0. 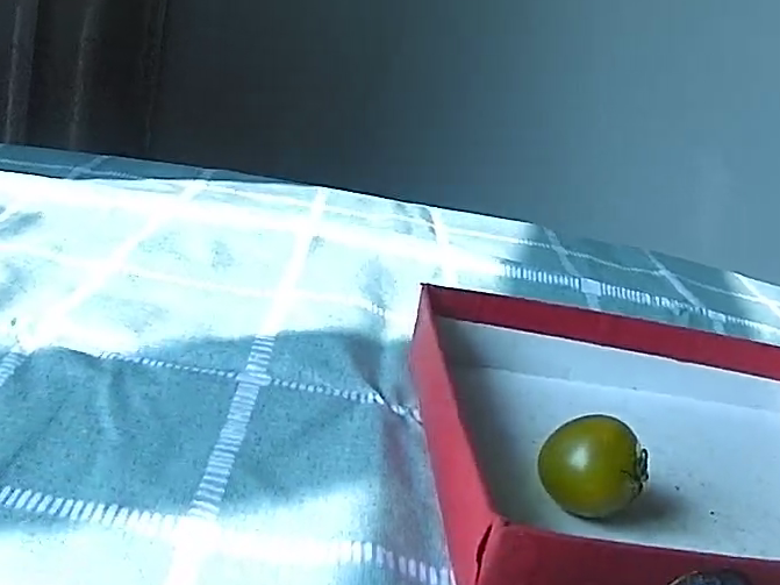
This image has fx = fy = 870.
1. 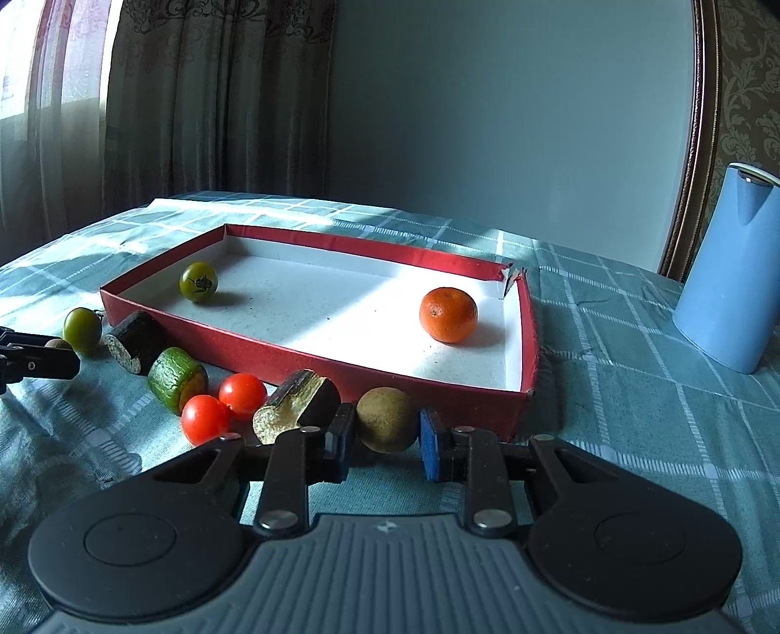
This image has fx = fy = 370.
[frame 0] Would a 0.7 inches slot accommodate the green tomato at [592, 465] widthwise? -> no
